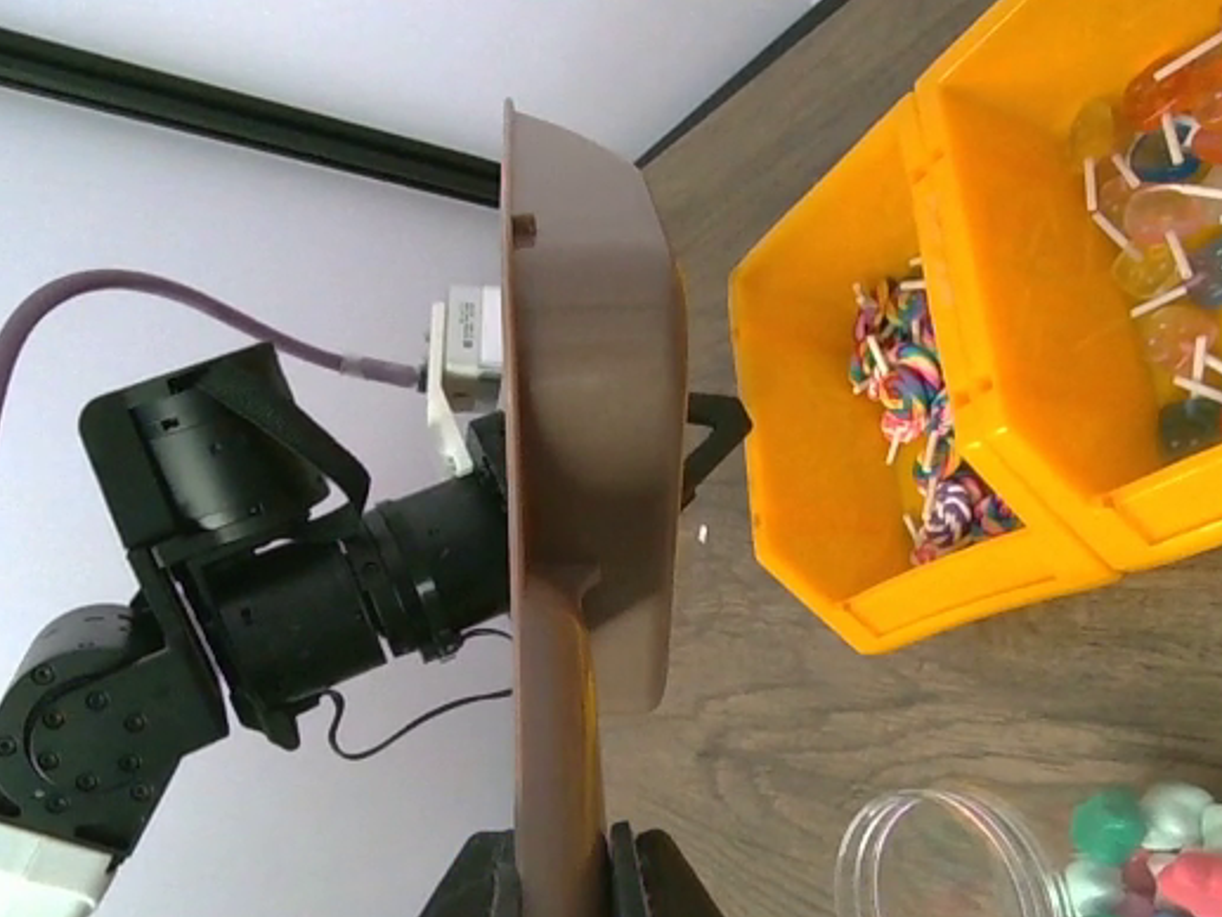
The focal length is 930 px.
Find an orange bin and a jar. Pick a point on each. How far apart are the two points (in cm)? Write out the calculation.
Orange bin: pixel (960, 183), depth ≈ 30.4 cm
Jar: pixel (1001, 911), depth ≈ 22.6 cm
Difference in the image plane ≈ 21.2 cm
Depth difference = 30.4 - 22.6 = 7.8 cm
Straight-line distance = √(difference in the image plane² + depth difference²) = √(21.2² + 7.8²) = 22.6 cm
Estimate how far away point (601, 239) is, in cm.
11.7
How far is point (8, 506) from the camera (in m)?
0.651
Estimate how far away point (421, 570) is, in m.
0.325
